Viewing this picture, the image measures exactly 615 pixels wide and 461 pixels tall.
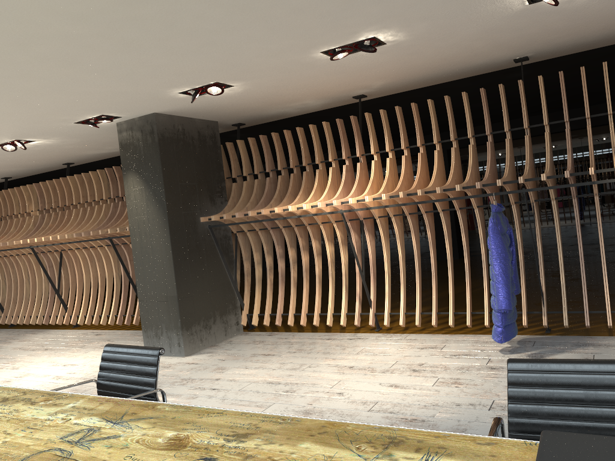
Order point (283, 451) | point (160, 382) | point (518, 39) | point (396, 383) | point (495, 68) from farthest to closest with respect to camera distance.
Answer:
point (495, 68)
point (160, 382)
point (518, 39)
point (396, 383)
point (283, 451)

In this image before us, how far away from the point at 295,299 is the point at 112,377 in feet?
13.1

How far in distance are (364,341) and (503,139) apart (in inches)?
292

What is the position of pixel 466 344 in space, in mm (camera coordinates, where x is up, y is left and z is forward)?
(-1202, -1546, 5181)

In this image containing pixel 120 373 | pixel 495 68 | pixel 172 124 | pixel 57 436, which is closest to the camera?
pixel 57 436

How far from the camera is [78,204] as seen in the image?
8.80 metres

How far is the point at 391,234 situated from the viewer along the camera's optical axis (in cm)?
1331

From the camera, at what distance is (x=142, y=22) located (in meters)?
3.36

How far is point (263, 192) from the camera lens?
7.02 meters

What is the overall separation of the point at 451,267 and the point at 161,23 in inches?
153

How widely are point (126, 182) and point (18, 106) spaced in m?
1.51

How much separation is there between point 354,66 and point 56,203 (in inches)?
248

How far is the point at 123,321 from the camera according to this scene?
904 cm

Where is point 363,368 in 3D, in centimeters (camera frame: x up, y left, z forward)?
(-133, -51, 482)

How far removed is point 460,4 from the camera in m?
3.71

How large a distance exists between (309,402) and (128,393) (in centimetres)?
171

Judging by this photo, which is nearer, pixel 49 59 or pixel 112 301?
pixel 49 59

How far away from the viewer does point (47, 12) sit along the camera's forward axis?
3.05 m

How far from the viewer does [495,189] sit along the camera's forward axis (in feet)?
17.9

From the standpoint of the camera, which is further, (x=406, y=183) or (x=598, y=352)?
(x=406, y=183)

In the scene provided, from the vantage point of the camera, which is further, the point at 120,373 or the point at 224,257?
the point at 224,257

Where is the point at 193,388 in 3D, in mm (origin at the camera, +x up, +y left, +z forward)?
(-1514, 1034, 4815)

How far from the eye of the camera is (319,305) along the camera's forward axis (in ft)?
21.4
